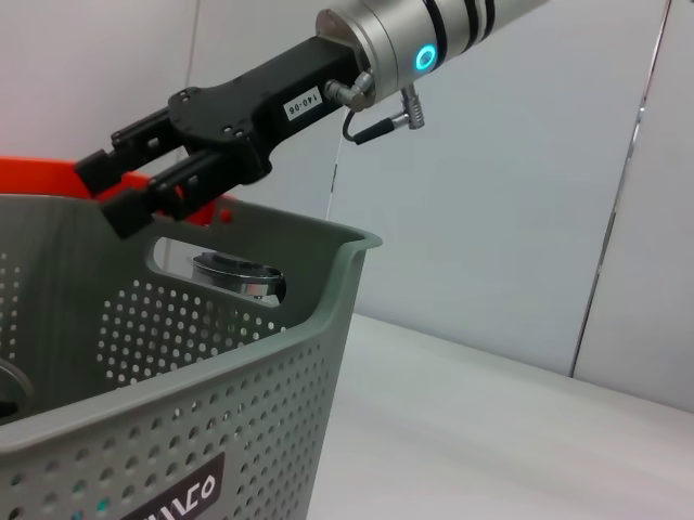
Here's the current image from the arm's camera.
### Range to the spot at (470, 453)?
22.5 inches

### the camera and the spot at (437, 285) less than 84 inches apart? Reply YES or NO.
YES

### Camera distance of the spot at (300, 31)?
30.1 inches

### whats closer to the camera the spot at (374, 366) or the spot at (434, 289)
the spot at (374, 366)

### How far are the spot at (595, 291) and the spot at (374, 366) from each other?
11.7 inches

